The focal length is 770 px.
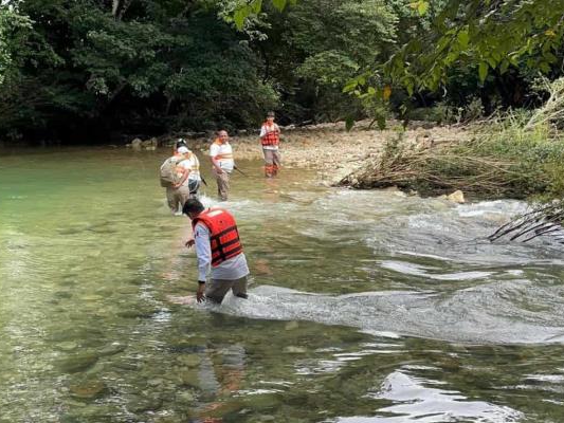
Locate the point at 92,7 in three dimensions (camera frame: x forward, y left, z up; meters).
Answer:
(30.31, 7.53, 8.10)

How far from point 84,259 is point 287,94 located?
3013 centimetres

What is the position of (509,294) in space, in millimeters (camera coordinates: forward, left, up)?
(8811, -2583, -944)

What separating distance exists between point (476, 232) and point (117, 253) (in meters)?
6.14

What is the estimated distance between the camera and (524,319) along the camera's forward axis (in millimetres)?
7932

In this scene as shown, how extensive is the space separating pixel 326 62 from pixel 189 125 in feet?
24.8

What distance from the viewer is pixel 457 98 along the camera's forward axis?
142ft

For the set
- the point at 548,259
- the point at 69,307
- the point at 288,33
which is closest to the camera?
the point at 69,307

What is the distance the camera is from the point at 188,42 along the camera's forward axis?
99.0ft

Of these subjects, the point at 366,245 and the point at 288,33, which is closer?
the point at 366,245

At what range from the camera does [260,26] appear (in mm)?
32863

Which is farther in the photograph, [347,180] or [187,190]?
[347,180]

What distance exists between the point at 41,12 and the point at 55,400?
27630mm

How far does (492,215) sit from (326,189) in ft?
16.2

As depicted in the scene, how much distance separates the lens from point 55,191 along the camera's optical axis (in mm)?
18587

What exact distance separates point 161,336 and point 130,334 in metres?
0.33

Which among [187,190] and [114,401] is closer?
[114,401]

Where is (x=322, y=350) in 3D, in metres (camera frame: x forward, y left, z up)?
(7.00, -0.36, -1.27)

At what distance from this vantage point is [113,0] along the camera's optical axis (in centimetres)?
3113

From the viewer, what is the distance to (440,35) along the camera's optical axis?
5.16 metres

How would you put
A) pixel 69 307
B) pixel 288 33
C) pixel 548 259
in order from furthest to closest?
1. pixel 288 33
2. pixel 548 259
3. pixel 69 307

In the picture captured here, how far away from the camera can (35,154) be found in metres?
29.0

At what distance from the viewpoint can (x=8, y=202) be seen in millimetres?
16897
